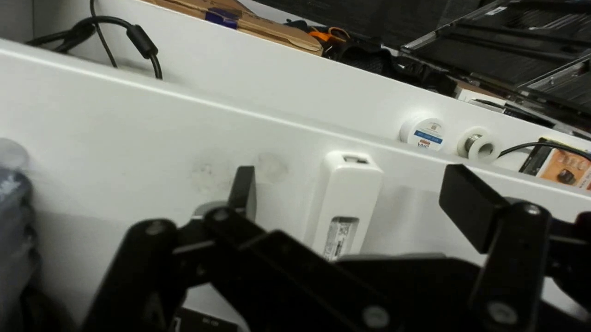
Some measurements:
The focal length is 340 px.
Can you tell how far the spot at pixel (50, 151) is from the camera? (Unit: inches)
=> The depth of the spot at pixel (50, 151) is 6.4 in.
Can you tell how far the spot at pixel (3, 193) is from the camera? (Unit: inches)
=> The depth of the spot at pixel (3, 193) is 6.2 in.
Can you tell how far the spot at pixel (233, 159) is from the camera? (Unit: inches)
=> The depth of the spot at pixel (233, 159) is 6.7 in.
